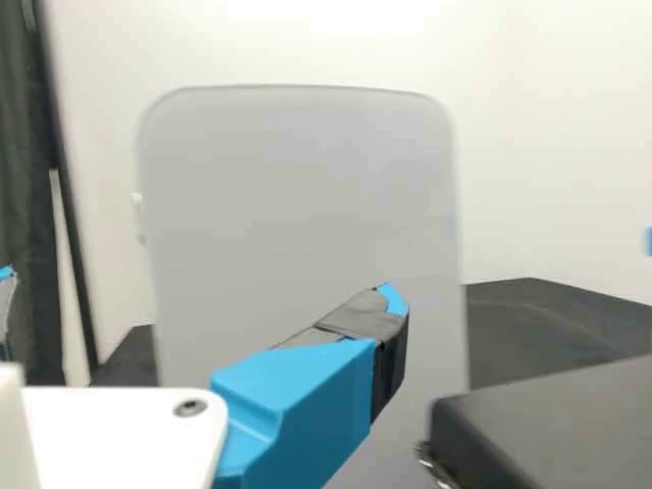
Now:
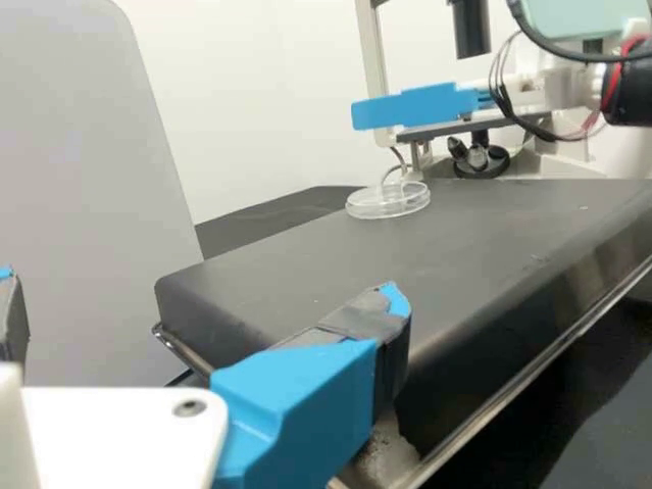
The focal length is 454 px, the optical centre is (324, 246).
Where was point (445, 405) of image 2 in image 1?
out of view
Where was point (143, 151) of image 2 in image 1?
[441, 257]
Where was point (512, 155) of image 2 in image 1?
out of view
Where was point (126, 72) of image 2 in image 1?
[444, 178]
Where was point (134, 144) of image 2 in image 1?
[435, 249]
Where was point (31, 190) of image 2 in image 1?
[346, 286]
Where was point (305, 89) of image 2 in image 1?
[543, 175]
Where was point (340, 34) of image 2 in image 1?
[602, 124]
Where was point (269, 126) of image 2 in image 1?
[493, 207]
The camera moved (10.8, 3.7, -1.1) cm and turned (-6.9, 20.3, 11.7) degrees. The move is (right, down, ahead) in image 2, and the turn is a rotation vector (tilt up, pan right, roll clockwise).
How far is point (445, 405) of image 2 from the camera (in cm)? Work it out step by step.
Match in image 1: out of view, so can't triangulate
Depth: about 16.6 cm
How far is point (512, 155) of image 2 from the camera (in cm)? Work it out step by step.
Match in image 1: out of view, so can't triangulate
Depth: about 57.4 cm
